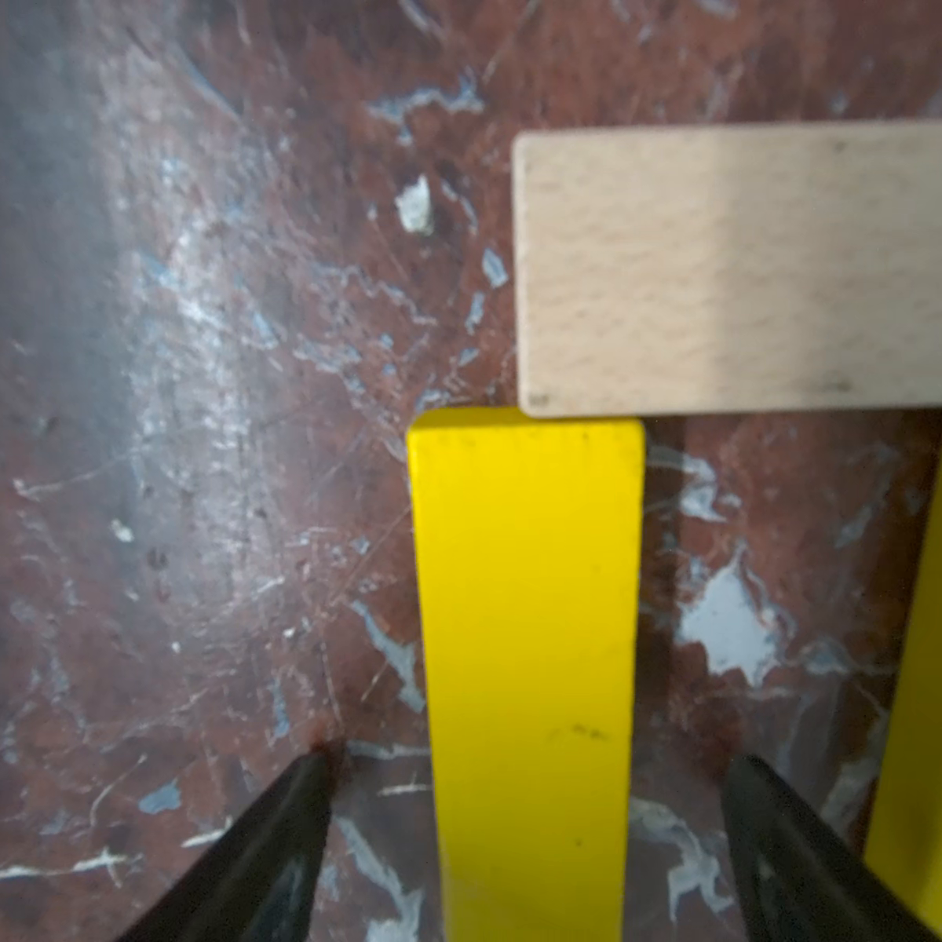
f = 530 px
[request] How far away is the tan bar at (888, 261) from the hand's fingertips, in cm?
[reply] 9.0 centimetres.
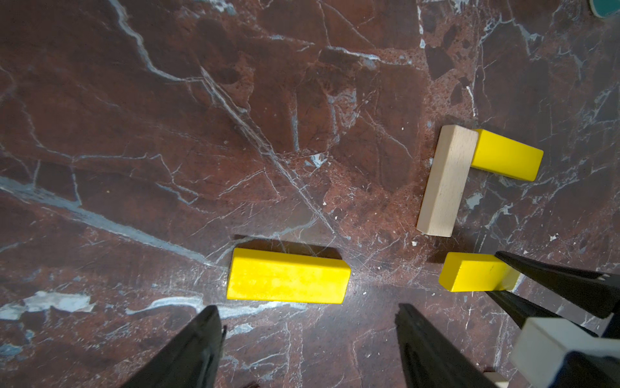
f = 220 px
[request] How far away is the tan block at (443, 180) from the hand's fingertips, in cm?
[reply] 15.7 centimetres.
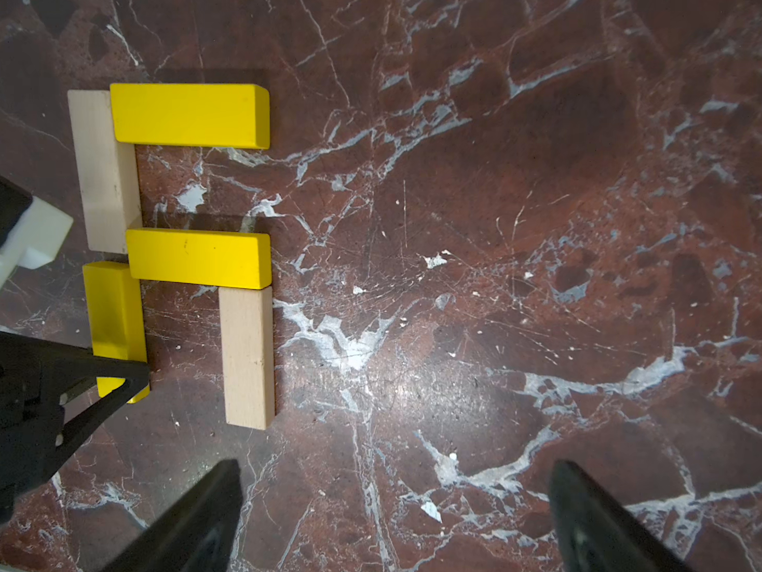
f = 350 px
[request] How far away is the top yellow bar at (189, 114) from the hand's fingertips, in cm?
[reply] 20.2 centimetres.
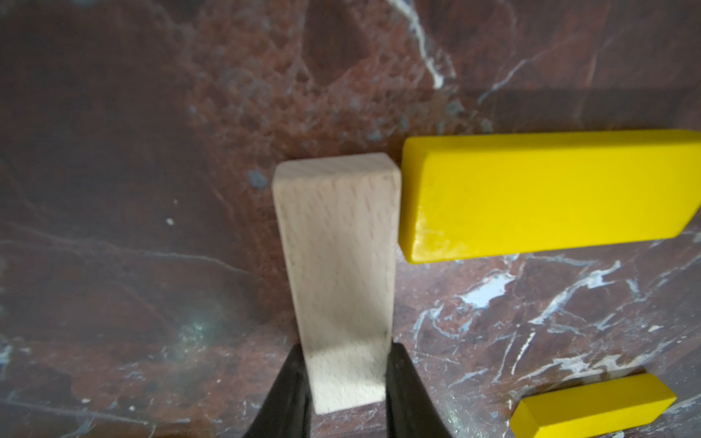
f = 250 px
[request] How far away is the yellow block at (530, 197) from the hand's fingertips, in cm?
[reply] 7.9 centimetres.
